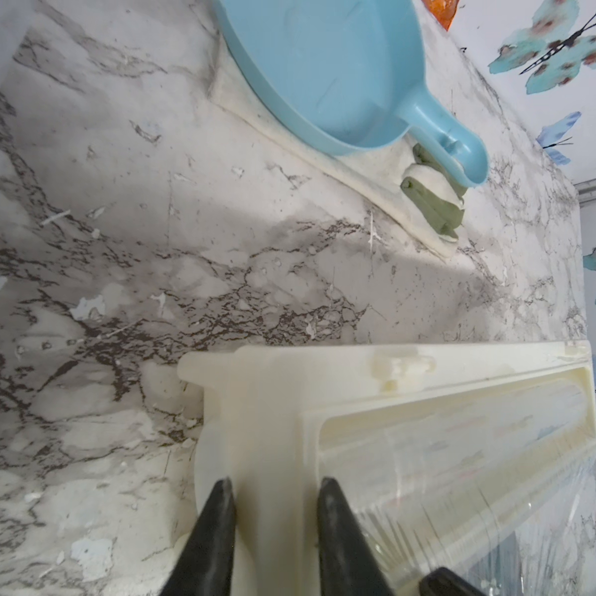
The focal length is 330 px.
In the plane at right angles to the fingers, the tool must move to align with the blue scoop at [330, 58] by 4.1cm to the right and 12.3cm up.
The distance from the camera to the blue scoop at [330, 58] is 21.3cm.
